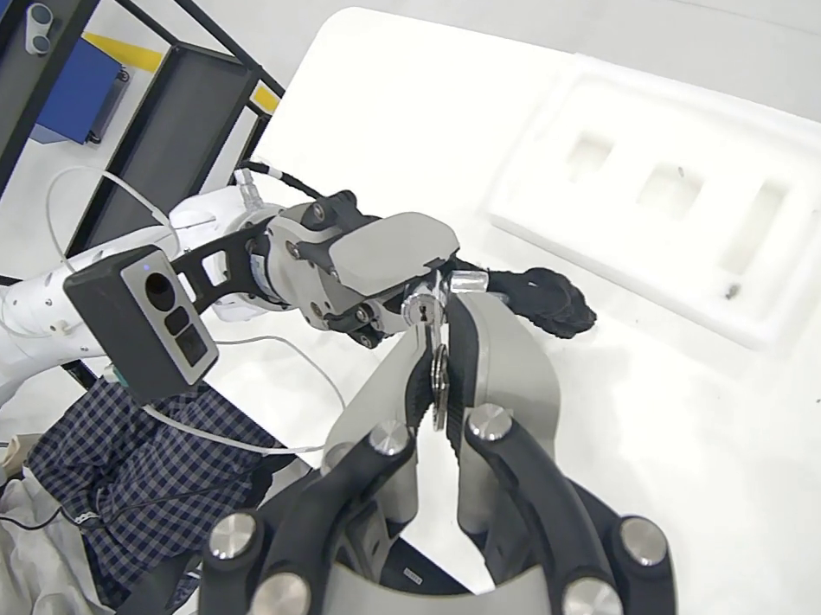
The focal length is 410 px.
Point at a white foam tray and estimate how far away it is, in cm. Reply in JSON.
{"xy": [535, 168], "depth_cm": 45.5}
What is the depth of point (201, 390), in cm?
72.1
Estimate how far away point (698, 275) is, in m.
0.391
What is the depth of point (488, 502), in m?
0.085
